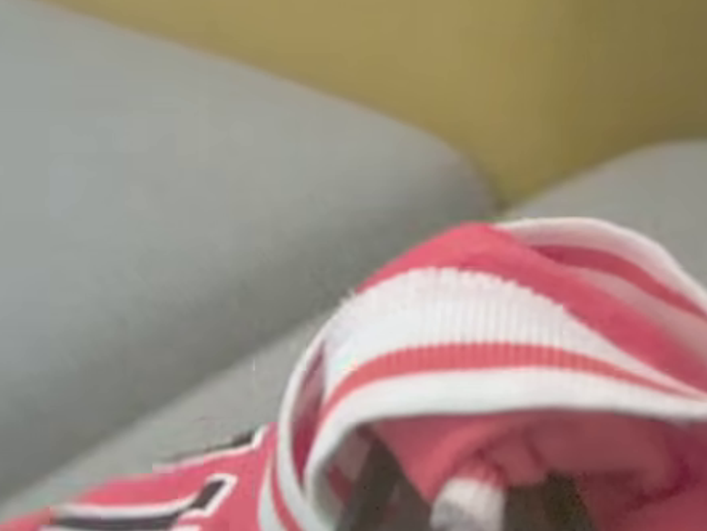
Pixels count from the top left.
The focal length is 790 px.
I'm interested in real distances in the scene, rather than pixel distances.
**The spot at (85,0) is how far from the spot at (220,4)?**
Approx. 39.7 centimetres

**So how far is the spot at (574,15) from the spot at (605,89)?**
Approx. 6.6 centimetres

**distance camera the spot at (574,15)**
Approx. 61.6 centimetres

